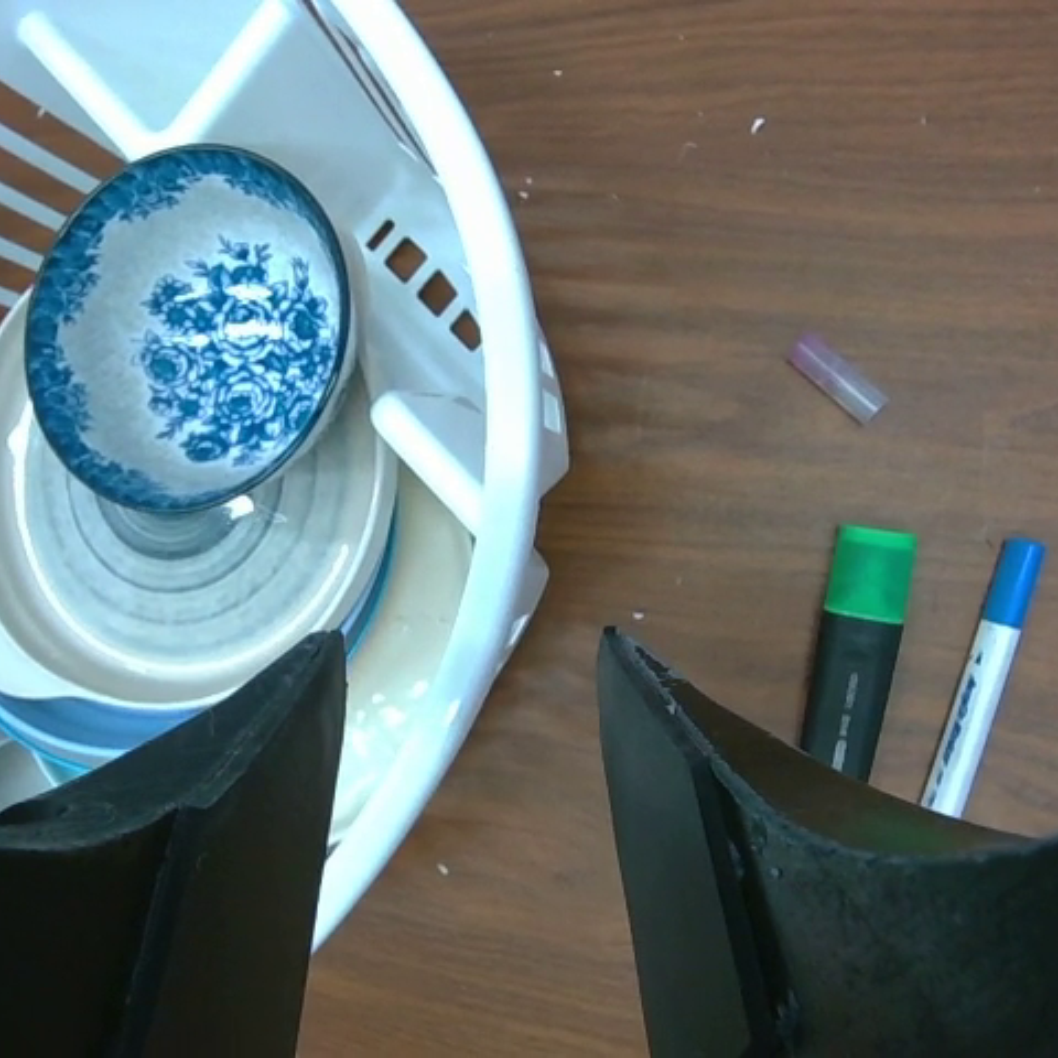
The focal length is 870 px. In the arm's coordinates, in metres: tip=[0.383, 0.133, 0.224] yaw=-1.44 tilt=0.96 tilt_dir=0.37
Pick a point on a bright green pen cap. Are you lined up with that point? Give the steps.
Bright green pen cap: pixel (871, 567)
Spot straight below the gripper: (646, 610)
Error right in the picture ≈ 0.082 m
Error up in the picture ≈ 0.016 m
Picture right, in the arm's axes = (cos(yaw), sin(yaw)) = (cos(-1.44), sin(-1.44)) = (0.130, -0.991)
Picture up, in the arm's axes = (-sin(yaw), cos(yaw)) = (0.991, 0.130)
Move = error right × picture right + error up × picture up = 0.082 × (0.130, -0.991) + 0.016 × (0.991, 0.130) = (0.027, -0.079) m
New position = tip + move = (0.383, 0.133) + (0.027, -0.079) = (0.410, 0.054) m
Length of the move = √(0.027² + (-0.079)²) = 0.083 m
Lined up (within 0.02 m)? 0.083 ≥ 0.02, so no
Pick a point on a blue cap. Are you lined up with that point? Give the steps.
Blue cap: pixel (1019, 563)
Spot straight below the gripper: (646, 610)
Error right in the picture ≈ 0.130 m
Error up in the picture ≈ 0.017 m
Picture right, in the arm's axes = (cos(yaw), sin(yaw)) = (cos(-1.44), sin(-1.44)) = (0.130, -0.991)
Picture up, in the arm's axes = (-sin(yaw), cos(yaw)) = (0.991, 0.130)
Move = error right × picture right + error up × picture up = 0.130 × (0.130, -0.991) + 0.017 × (0.991, 0.130) = (0.034, -0.127) m
New position = tip + move = (0.383, 0.133) + (0.034, -0.127) = (0.417, 0.006) m
Length of the move = √(0.034² + (-0.127)²) = 0.131 m
Lined up (within 0.02 m)? 0.131 ≥ 0.02, so no
